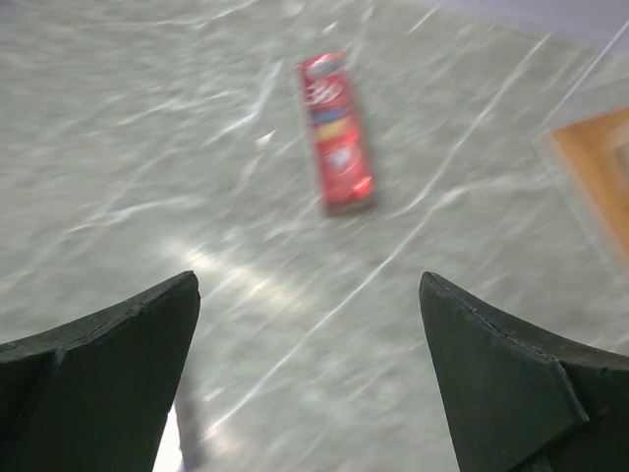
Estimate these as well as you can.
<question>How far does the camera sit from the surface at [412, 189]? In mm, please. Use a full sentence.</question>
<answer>The surface at [412, 189] lies at roughly 443 millimeters from the camera.</answer>
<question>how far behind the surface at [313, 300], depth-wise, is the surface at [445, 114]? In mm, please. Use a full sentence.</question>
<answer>The additional distance from the camera to the surface at [445, 114], beyond the surface at [313, 300], is 67 millimeters.</answer>
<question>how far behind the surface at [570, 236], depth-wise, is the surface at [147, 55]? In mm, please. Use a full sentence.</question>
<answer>Along the optical axis, the surface at [147, 55] is offset behind the surface at [570, 236] by 127 millimeters.</answer>
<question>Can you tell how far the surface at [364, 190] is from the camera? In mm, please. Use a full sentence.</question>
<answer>The surface at [364, 190] sits 401 millimeters from the camera.</answer>
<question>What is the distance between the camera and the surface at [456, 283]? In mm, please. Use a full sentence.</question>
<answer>The surface at [456, 283] appears at a camera distance of 404 millimeters.</answer>
